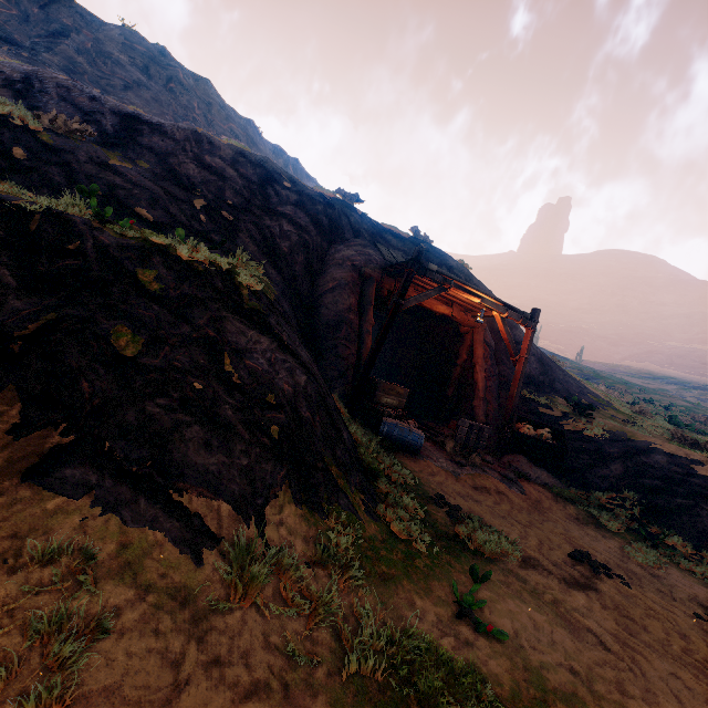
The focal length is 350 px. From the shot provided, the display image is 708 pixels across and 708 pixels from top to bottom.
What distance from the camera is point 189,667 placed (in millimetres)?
1857

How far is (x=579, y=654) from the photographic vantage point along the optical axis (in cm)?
318

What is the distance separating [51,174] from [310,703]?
997 centimetres

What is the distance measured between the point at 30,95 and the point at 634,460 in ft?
68.5

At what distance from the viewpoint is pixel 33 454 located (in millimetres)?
2619

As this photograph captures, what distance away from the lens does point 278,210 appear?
1159cm

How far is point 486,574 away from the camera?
335 centimetres

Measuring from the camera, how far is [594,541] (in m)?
6.84

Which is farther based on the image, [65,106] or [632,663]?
[65,106]

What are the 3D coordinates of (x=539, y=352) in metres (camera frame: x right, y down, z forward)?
(8.33, -0.07, 15.91)

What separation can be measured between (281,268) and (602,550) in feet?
32.0

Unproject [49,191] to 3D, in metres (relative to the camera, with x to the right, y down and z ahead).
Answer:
(-6.01, -3.20, 6.98)

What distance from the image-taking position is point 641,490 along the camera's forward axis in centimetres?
907

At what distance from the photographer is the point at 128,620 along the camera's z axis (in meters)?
1.96

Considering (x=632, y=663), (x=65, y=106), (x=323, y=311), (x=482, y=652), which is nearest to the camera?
(x=482, y=652)

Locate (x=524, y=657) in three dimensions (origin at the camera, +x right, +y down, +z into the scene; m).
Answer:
(1.40, 2.49, 2.90)

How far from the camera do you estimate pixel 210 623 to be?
6.95 ft

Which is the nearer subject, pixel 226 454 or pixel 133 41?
pixel 226 454

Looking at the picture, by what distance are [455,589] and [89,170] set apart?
35.2ft

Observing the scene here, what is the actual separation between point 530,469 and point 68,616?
406 inches

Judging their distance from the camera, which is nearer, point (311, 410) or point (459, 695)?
point (459, 695)

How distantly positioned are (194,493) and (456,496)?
5.22 m

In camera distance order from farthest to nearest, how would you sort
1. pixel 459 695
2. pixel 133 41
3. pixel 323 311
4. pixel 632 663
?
pixel 133 41
pixel 323 311
pixel 632 663
pixel 459 695
